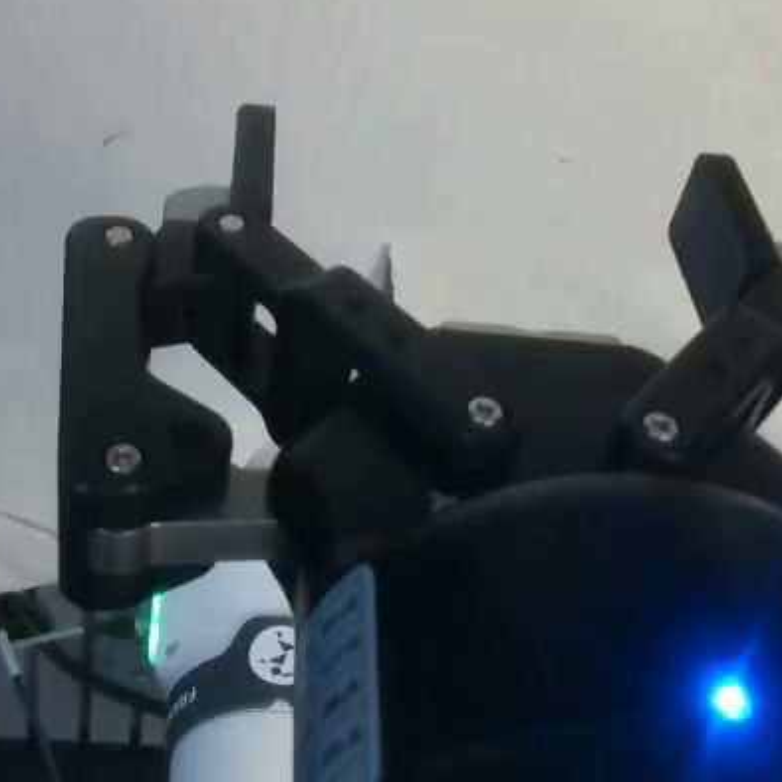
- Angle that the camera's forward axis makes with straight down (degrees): 44
